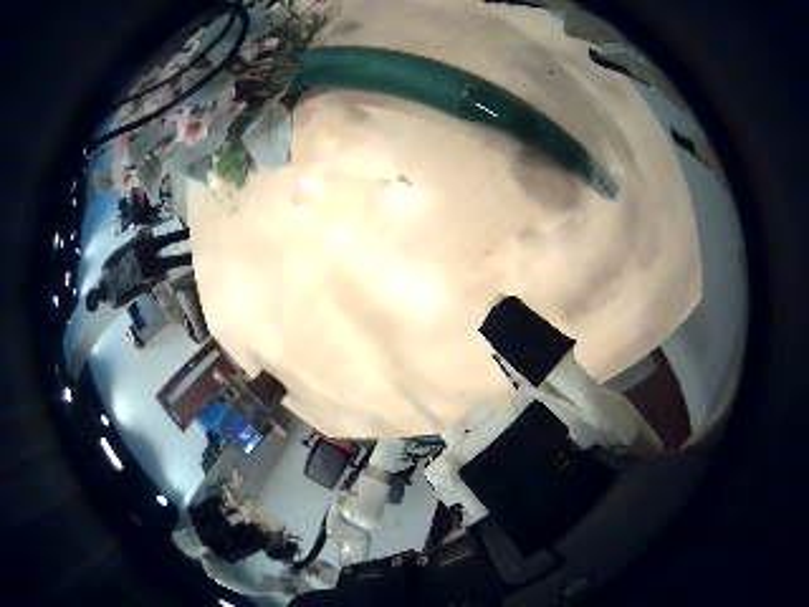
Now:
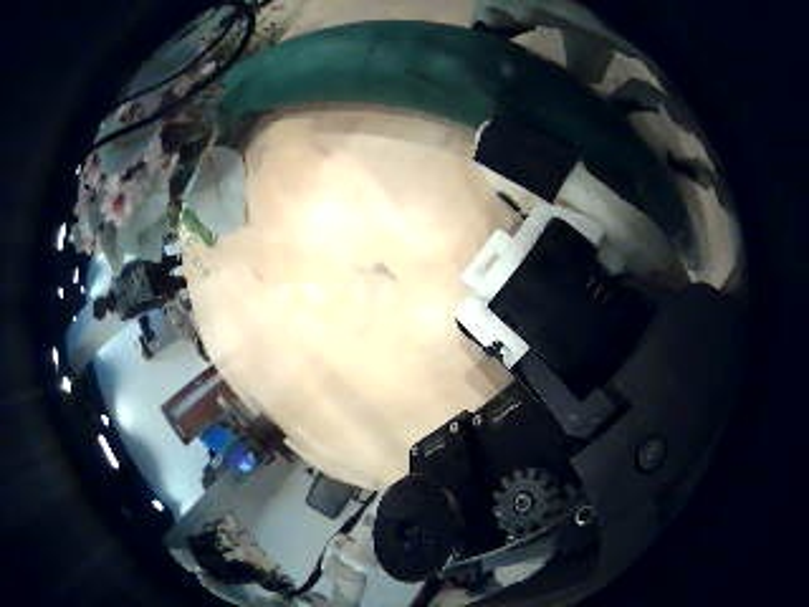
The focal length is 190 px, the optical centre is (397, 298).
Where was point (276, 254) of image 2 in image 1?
[316, 182]
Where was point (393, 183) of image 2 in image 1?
[407, 134]
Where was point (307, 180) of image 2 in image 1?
[350, 131]
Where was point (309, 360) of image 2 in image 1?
[330, 271]
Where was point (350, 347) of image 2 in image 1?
[369, 247]
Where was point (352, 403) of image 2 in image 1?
[364, 307]
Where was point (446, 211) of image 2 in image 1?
[436, 149]
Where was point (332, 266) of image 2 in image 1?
[363, 185]
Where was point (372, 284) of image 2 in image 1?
[392, 190]
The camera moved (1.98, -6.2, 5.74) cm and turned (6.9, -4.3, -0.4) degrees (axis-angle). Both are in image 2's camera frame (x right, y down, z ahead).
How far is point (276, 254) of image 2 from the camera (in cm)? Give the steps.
In image 1: (316, 182)
Lens distortion: too large to triangulate
Depth ≈ 11.9 cm
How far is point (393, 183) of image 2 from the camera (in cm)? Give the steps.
In image 1: (407, 134)
Lens distortion: too large to triangulate
Depth ≈ 7.3 cm
